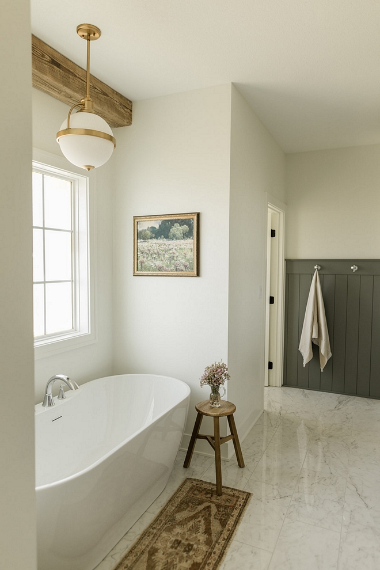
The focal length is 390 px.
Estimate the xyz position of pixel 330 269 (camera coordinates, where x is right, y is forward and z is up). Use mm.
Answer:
(1561, 4395, 176)

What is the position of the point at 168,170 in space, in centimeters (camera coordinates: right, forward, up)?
(-17, 303, 88)

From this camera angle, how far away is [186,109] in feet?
9.66

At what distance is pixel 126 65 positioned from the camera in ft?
8.40

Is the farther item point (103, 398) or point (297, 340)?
point (297, 340)

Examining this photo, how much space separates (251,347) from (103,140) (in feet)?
7.19

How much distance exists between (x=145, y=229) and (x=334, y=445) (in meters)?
2.27

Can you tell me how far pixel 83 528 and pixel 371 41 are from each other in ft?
9.62

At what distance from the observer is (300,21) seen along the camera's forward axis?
6.86ft

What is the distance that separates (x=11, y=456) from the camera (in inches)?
34.1

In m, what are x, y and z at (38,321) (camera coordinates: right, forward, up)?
(-1.05, 2.73, -0.25)

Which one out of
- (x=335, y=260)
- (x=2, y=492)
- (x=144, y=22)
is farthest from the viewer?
(x=335, y=260)

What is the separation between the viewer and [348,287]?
4312mm

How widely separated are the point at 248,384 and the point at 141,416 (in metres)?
0.98

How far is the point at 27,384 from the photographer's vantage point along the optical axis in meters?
0.91

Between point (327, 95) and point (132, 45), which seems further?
point (327, 95)

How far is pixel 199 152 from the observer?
290 cm

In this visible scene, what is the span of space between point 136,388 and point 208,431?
620mm

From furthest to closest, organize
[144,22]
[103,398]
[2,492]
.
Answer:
[103,398] > [144,22] > [2,492]

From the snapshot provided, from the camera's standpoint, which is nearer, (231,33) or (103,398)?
(231,33)

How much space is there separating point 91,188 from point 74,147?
1.16 m

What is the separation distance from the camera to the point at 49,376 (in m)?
2.63

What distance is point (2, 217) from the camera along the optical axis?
837mm
